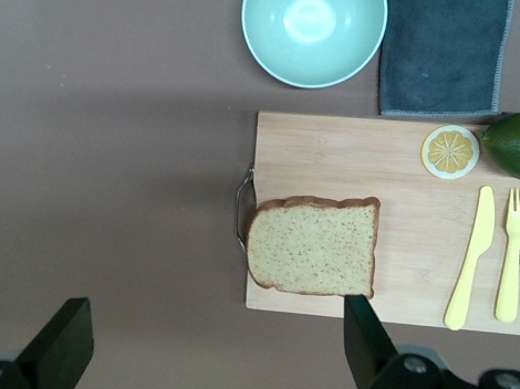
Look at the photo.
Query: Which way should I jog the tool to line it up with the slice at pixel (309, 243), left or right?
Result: right
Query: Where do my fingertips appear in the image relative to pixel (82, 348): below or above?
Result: above
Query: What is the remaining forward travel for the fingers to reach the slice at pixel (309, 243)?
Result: 29.5 cm
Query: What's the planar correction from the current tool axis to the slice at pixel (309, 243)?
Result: 8.1 cm right, 8.2 cm down
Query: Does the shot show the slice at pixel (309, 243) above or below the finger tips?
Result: above
